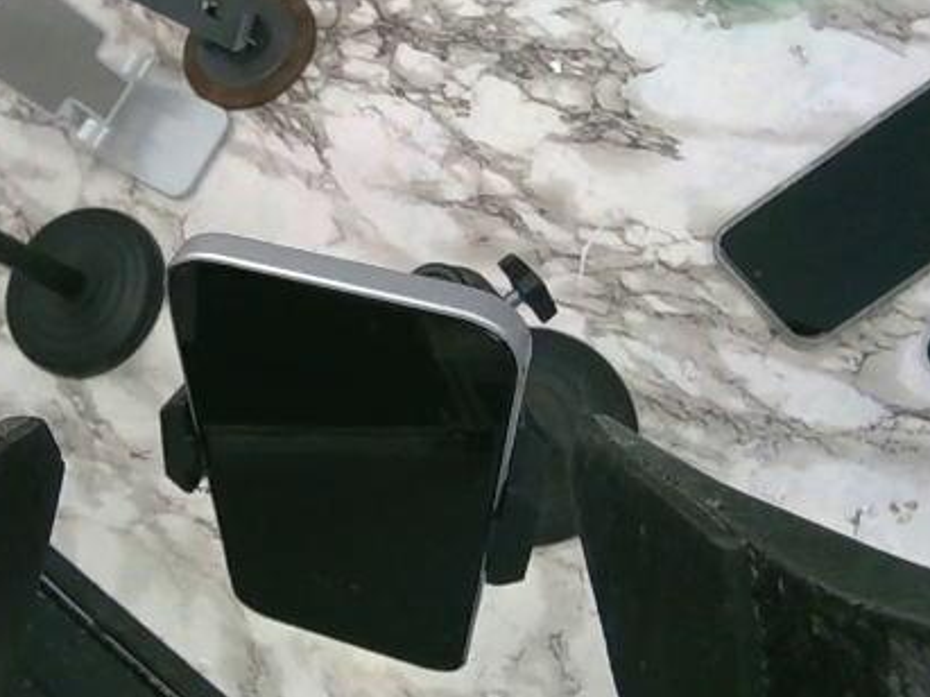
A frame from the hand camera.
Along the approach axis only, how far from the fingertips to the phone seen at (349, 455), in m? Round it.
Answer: 0.02 meters
